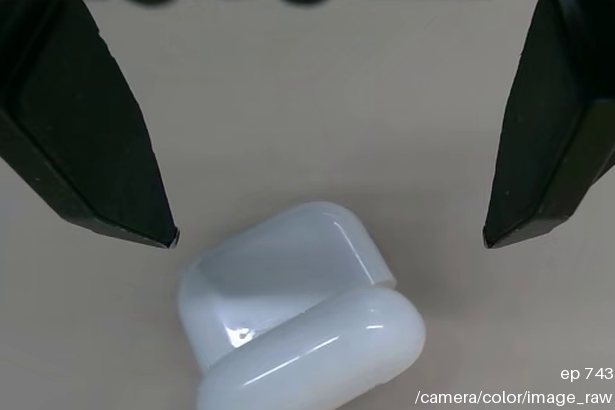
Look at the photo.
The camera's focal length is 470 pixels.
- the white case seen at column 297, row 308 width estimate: 4.6 cm
